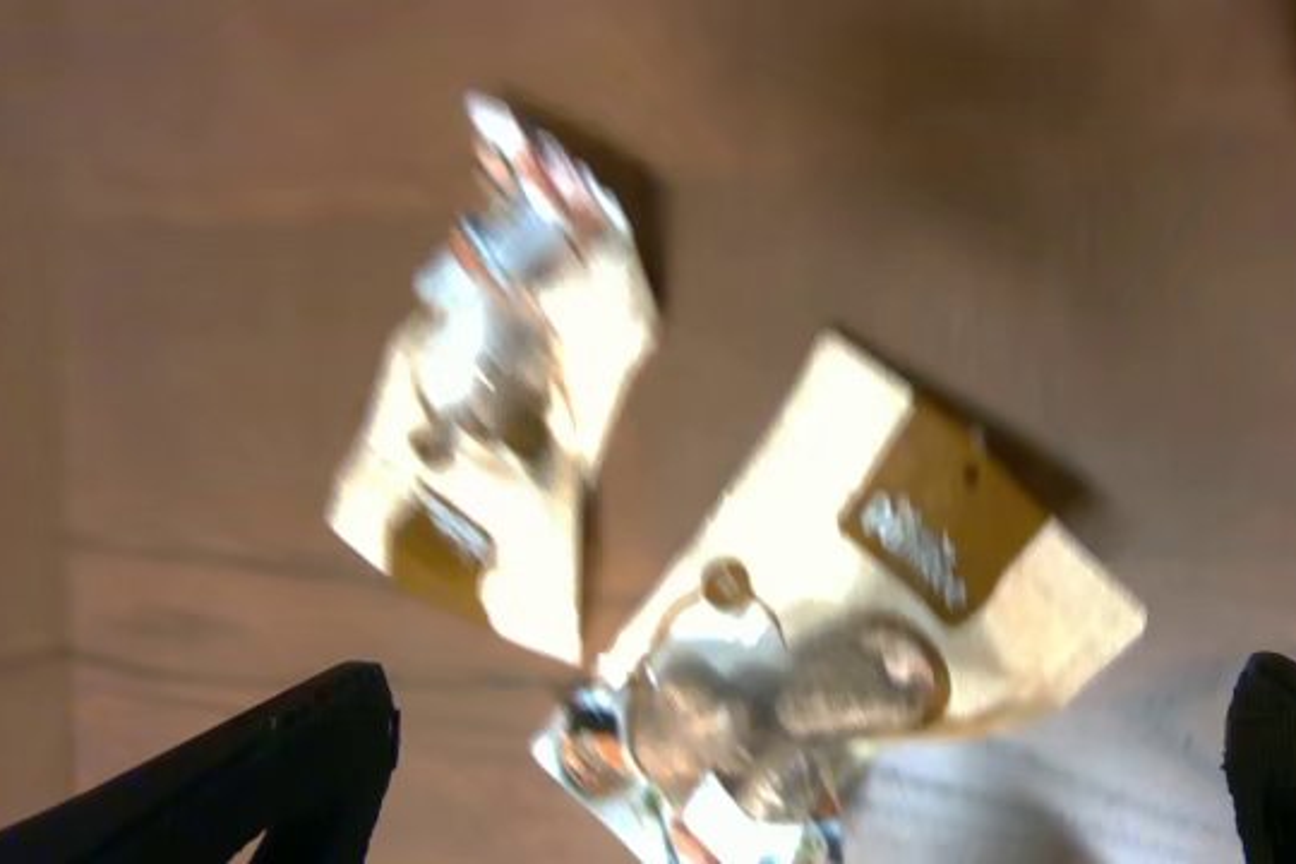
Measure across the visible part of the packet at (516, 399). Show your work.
Real span ≈ 20.3 cm
Endpoints: (445, 607), (593, 179)
Span in pixels = √((593 − 445)² + (607 − 179)²) = 453 px
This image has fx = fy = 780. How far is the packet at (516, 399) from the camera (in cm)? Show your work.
Depth = focal length × real span / span in pixels = 780 × 20.3 / 453 = 35.0 cm
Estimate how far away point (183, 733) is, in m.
0.441
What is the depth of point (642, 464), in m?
0.353
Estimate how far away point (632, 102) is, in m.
0.346
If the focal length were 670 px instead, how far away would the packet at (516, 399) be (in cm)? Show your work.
Depth = focal length × real span / span in pixels = 670 × 20.3 / 453 = 30.0 cm
